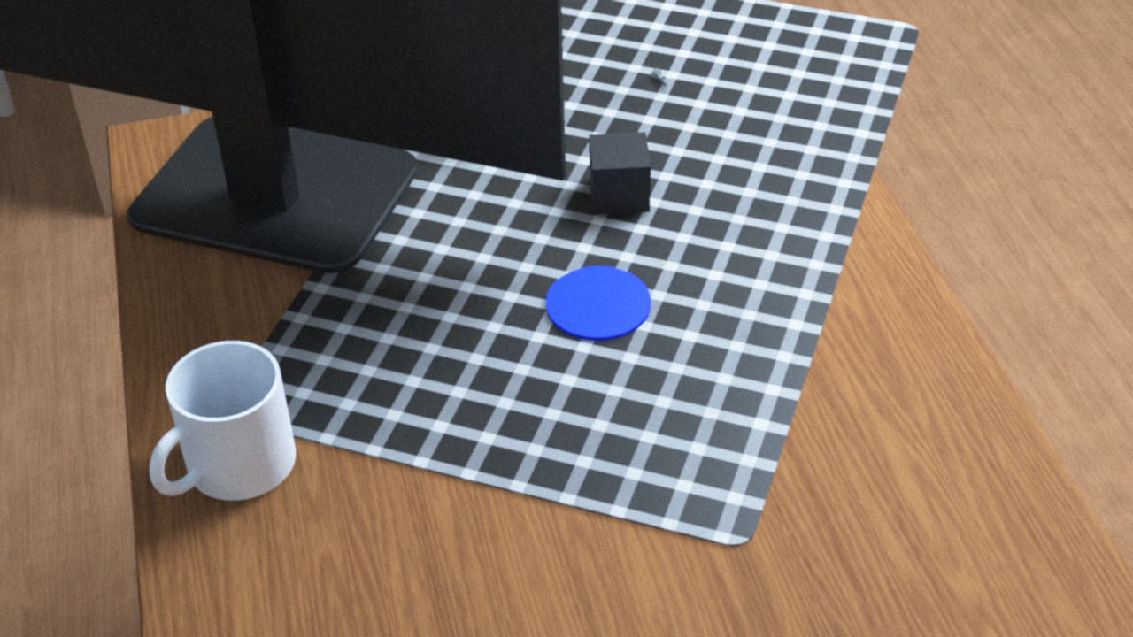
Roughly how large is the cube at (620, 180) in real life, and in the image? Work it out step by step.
Real span ≈ 6.8 cm
Edge pixels: (618, 134), (622, 212)
Apparent span = √((622 - 618)² + (212 - 134)²) = 78 px
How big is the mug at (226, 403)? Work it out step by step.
Real span ≈ 11.5 cm
Edge pixels: (219, 498), (232, 340)
Apparent span = √((232 - 219)² + (498 - 340)²) = 159 px
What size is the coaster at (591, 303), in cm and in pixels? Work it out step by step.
Real span ≈ 8.4 cm
Edge pixels: (546, 303), (650, 303)
Apparent span = 650 - 546 = 104 px
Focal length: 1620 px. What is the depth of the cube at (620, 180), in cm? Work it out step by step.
Distance from the camera = focal length · real span / apparent span = 1620 · 6.8 / 78 = 141.2 cm
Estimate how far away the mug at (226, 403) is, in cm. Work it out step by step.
Distance from the camera = focal length · real span / apparent span = 1620 · 11.5 / 159 = 117.2 cm
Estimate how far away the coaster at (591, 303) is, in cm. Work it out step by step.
Distance from the camera = focal length · real span / apparent span = 1620 · 8.4 / 104 = 130.8 cm
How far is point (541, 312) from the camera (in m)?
1.315
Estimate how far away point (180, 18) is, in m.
1.326
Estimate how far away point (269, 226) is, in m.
1.385
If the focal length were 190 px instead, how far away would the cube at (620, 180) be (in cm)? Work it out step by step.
Distance from the camera = focal length · real span / apparent span = 190 · 6.8 / 78 = 16.6 cm
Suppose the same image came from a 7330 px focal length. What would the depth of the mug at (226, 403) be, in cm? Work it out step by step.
Distance from the camera = focal length · real span / apparent span = 7330 · 11.5 / 159 = 530.2 cm
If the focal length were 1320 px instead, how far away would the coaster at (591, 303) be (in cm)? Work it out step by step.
Distance from the camera = focal length · real span / apparent span = 1320 · 8.4 / 104 = 106.6 cm
